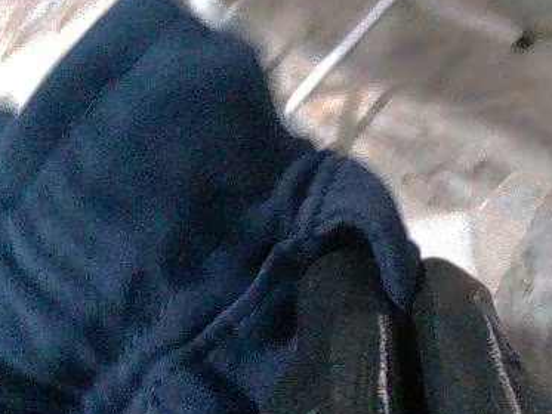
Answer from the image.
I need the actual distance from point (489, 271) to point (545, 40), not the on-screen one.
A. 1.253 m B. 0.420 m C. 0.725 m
B
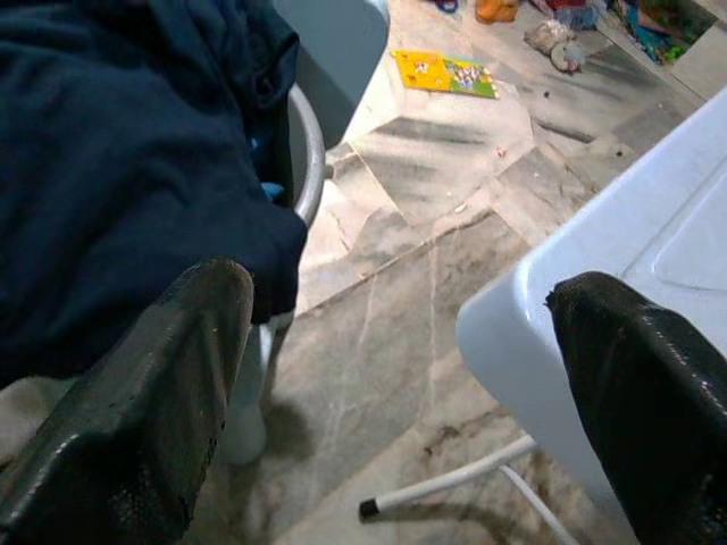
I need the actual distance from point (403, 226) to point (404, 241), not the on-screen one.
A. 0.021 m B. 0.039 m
B
